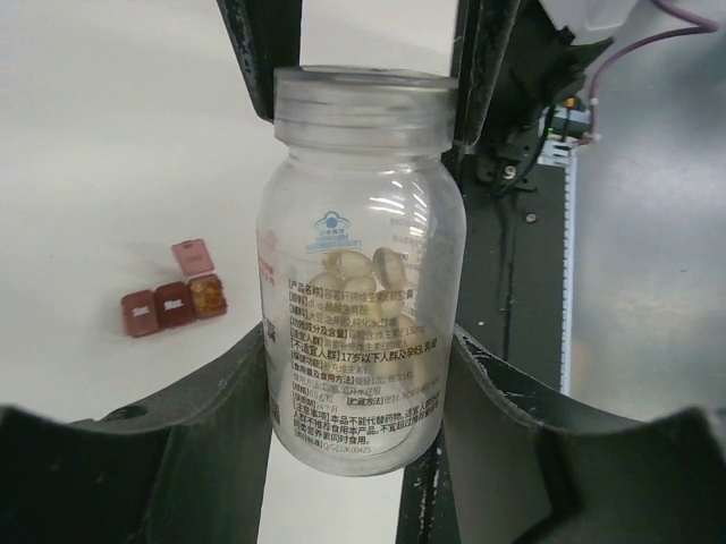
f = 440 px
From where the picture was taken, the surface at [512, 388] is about 8.7 cm away.
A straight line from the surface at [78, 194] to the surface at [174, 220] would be 9.4 cm long.
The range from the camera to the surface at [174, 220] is 43.1 cm.
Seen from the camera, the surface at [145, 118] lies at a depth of 45.0 cm.
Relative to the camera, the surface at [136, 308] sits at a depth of 38.3 cm.
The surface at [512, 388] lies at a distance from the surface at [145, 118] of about 48.0 cm.
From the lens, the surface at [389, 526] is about 39.6 cm away.
